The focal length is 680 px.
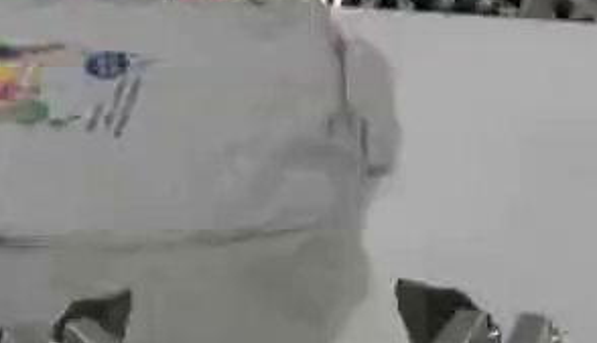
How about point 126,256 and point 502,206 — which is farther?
point 502,206

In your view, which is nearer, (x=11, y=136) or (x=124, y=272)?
(x=124, y=272)

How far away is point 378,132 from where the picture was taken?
0.46m

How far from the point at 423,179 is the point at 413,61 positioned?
0.19m

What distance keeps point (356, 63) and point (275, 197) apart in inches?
8.47

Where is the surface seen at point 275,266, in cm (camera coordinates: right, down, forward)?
(-1.2, 4.6, 32.7)

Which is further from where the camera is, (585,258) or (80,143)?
(80,143)

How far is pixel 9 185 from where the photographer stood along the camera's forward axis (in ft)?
1.19

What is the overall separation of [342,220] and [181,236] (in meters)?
0.09

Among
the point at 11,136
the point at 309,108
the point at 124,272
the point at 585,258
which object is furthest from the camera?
the point at 309,108

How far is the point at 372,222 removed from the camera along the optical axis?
367 millimetres

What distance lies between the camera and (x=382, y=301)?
1.026ft

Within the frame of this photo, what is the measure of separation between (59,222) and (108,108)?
132 mm

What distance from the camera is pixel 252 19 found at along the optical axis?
0.63 m

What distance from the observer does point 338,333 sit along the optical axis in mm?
292

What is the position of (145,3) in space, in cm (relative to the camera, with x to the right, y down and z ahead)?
(-15.2, -16.6, 65.2)

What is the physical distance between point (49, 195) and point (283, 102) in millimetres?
187

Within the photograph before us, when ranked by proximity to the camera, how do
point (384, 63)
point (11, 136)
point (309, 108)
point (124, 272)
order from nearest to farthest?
point (124, 272) < point (11, 136) < point (309, 108) < point (384, 63)

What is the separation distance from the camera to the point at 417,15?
2.252ft

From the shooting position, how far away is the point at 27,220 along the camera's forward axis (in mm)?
337

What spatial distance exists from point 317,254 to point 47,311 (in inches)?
5.14

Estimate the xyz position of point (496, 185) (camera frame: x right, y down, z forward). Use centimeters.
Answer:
(11.7, 0.8, 41.0)

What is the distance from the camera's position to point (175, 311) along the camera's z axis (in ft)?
0.96
